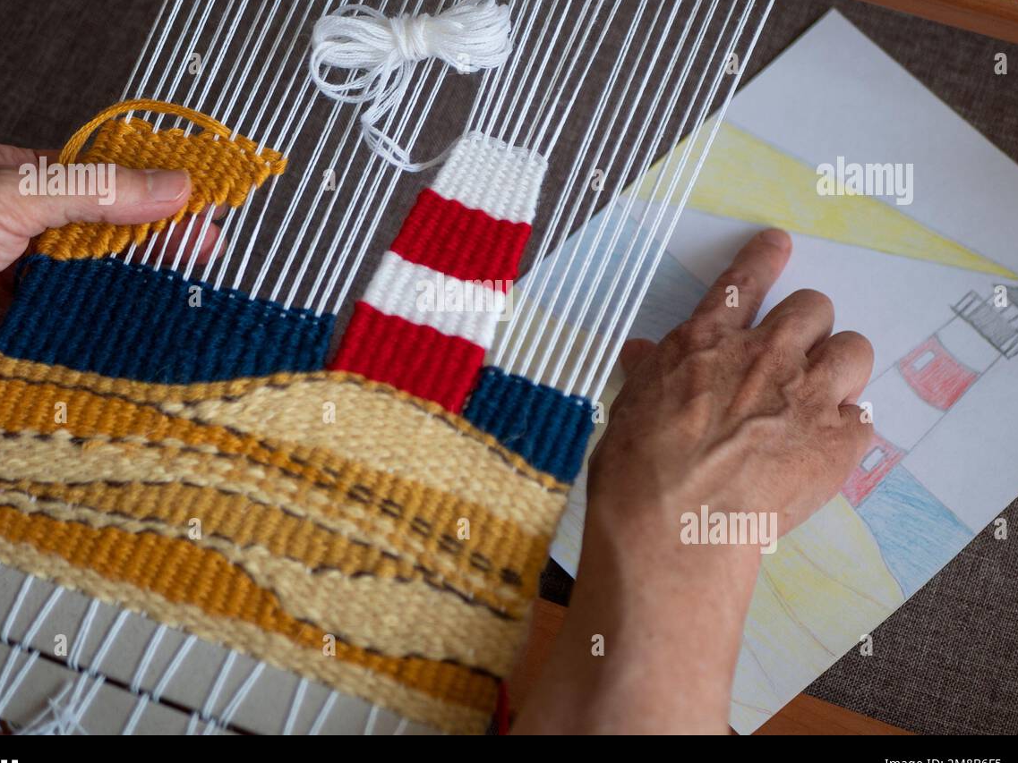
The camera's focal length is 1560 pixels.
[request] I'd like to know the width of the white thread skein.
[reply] 8.5 cm
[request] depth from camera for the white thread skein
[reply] 66.3 cm
